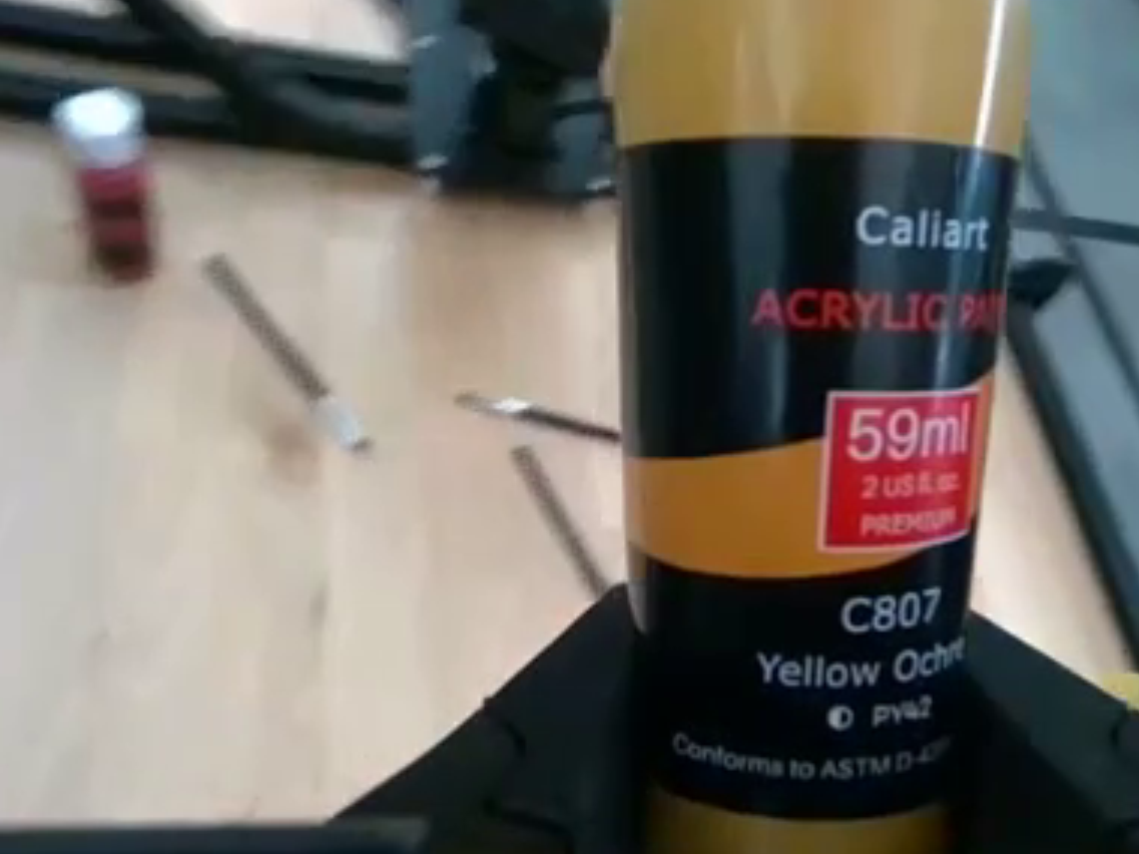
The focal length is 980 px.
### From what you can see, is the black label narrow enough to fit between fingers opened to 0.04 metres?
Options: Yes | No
Yes

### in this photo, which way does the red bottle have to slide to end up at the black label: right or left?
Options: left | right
right

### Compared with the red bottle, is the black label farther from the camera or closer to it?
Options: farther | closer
closer

